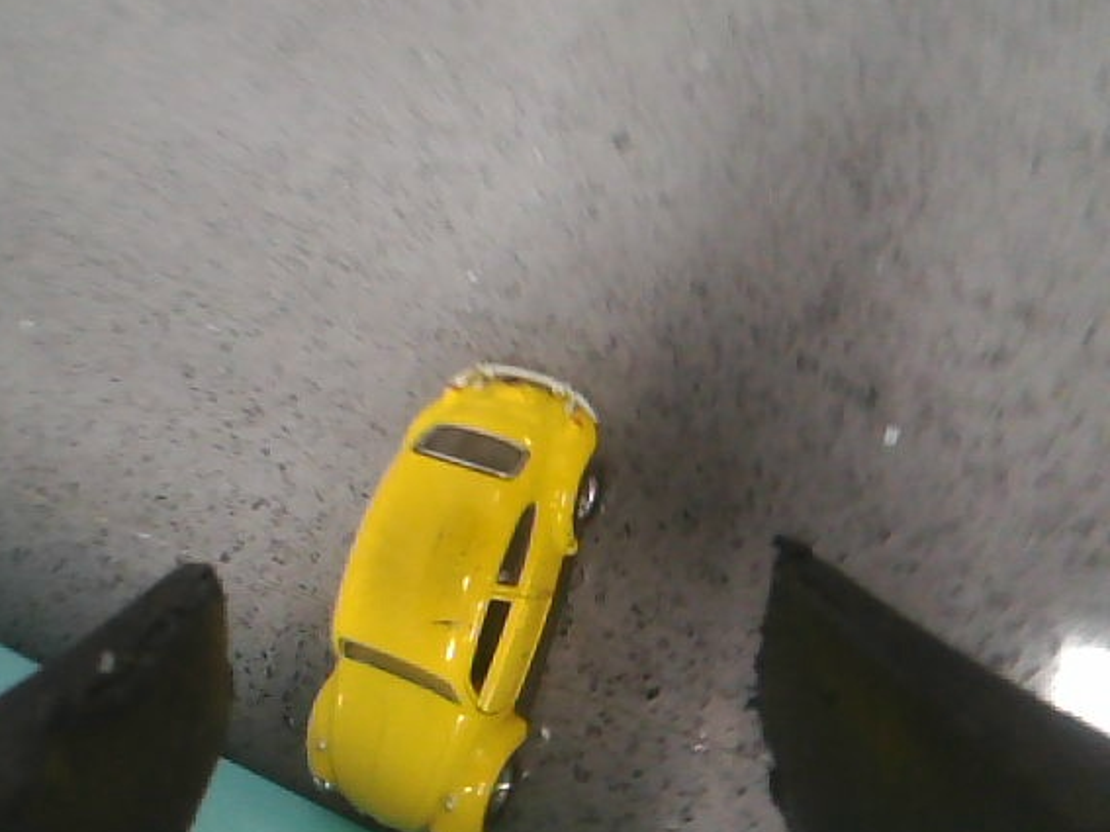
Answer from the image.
how wide the yellow beetle at pixel x=490, y=488 is?
[A] 8 centimeters
[B] 4 centimeters
[C] 16 centimeters
-> B
